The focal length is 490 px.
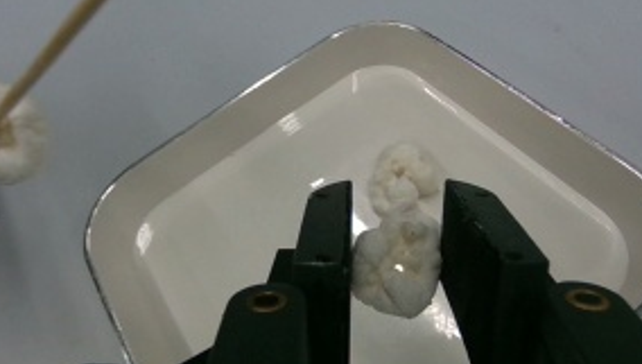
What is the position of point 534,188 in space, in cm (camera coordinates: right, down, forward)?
(7.2, 0.2, 16.0)

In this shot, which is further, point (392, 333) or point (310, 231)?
point (392, 333)

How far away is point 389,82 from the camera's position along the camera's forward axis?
20.6 cm

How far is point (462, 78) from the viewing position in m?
0.182

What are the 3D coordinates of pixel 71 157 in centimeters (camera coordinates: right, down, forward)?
(-11.3, -1.1, 23.2)

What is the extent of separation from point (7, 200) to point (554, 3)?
25.7cm

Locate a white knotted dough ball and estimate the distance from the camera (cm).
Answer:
[394,267], 8.6 cm

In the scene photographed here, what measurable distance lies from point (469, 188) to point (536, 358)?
3.6 centimetres

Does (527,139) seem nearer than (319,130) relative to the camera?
Yes

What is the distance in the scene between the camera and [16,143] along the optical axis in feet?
0.466

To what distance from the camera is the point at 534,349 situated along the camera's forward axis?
0.070 metres

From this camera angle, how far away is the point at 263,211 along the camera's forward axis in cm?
18.4

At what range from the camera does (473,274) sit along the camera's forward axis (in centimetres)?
8.0

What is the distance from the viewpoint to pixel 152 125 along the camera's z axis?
0.231 m

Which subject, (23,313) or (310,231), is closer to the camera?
(310,231)

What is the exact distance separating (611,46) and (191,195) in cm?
17.8

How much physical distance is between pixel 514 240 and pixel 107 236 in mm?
152

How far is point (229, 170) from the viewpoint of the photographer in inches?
7.87
